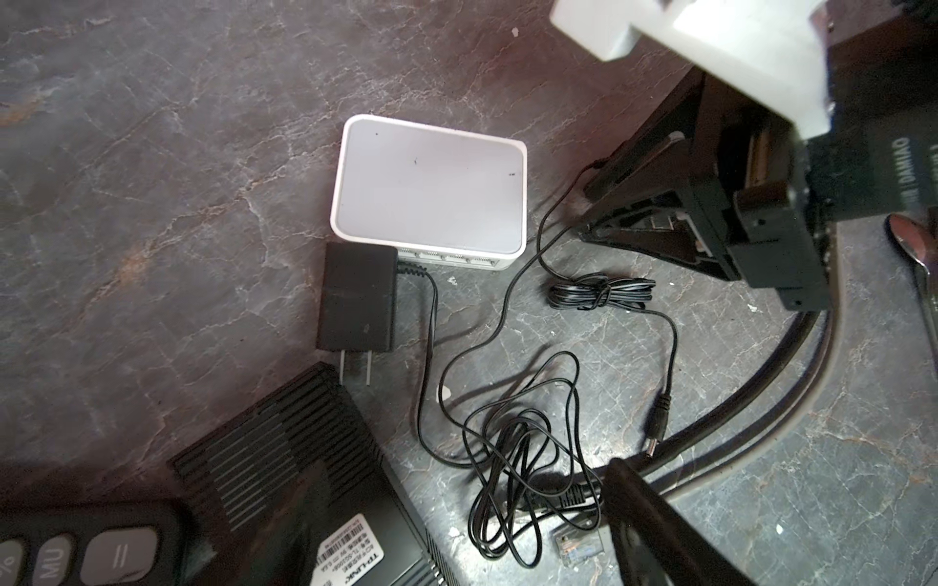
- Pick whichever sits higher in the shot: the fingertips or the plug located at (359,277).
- the plug located at (359,277)
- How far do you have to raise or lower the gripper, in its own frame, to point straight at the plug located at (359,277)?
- 0.8 inches up
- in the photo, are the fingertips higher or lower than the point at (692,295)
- lower
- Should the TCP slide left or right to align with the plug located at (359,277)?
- left
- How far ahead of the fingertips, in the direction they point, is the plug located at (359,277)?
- 3.3 inches
